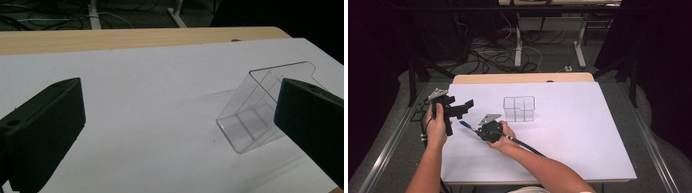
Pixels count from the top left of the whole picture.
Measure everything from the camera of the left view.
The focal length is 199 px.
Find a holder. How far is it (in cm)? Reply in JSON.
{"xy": [265, 108], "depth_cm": 22.0}
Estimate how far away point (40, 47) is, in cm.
36.2
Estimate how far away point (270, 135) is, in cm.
25.9
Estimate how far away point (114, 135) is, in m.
0.25
